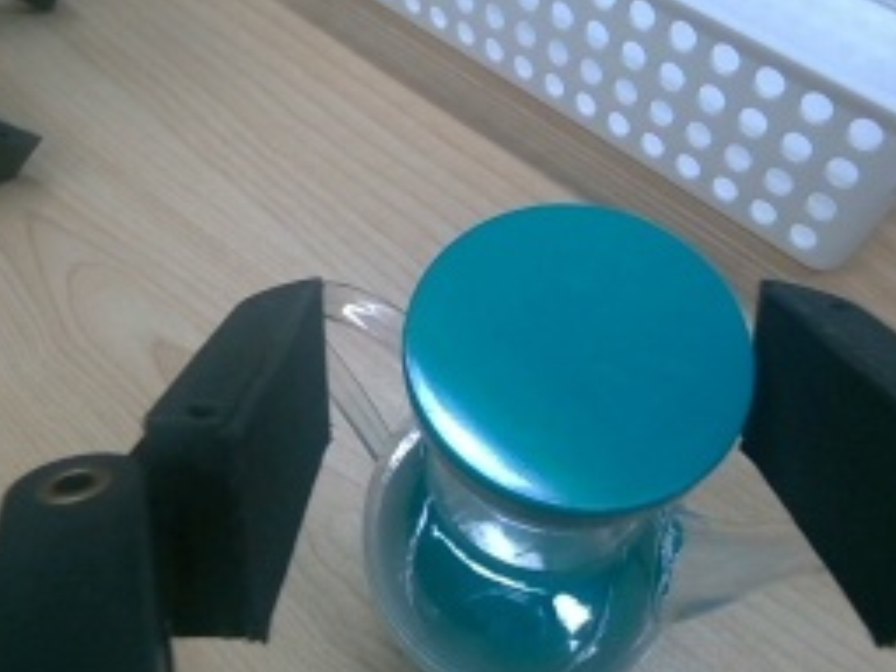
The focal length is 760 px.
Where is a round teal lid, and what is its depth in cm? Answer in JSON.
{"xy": [579, 341], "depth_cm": 9.4}
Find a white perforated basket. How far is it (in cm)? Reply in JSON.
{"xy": [796, 22], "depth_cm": 31.5}
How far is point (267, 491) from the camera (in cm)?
7.6
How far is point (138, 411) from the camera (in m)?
0.212
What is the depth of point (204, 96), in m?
0.286
